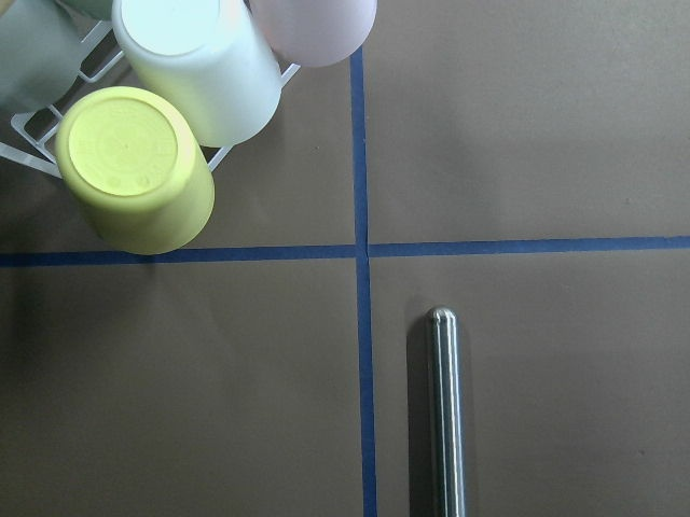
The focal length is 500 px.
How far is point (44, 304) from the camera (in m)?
0.363
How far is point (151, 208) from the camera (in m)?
0.223
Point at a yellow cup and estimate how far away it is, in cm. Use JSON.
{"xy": [133, 166], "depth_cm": 21.6}
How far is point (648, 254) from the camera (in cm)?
38.3
